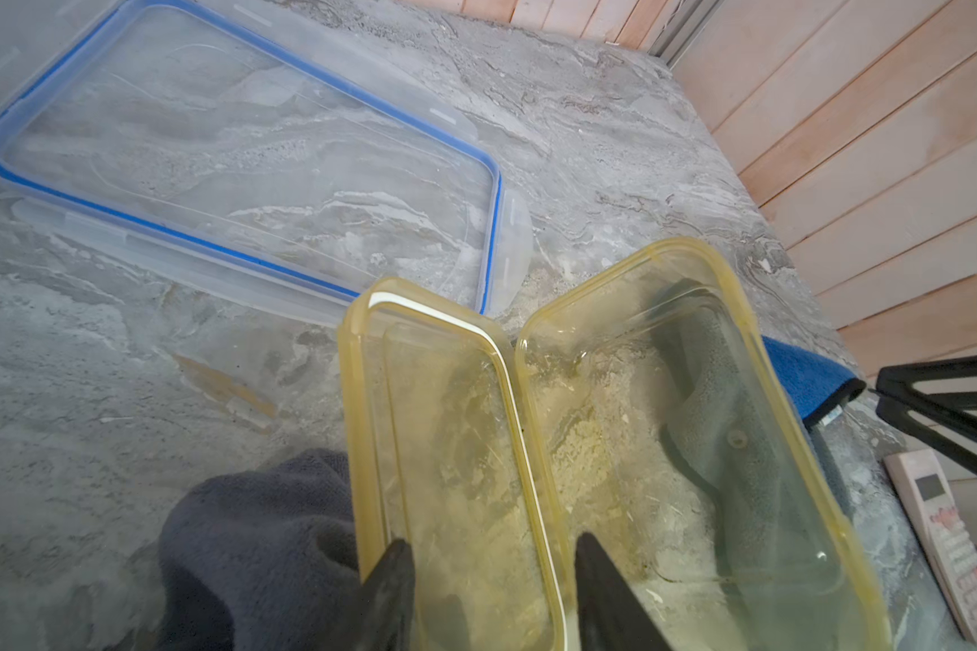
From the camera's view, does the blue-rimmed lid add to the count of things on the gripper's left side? Yes
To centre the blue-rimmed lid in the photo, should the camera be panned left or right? Left
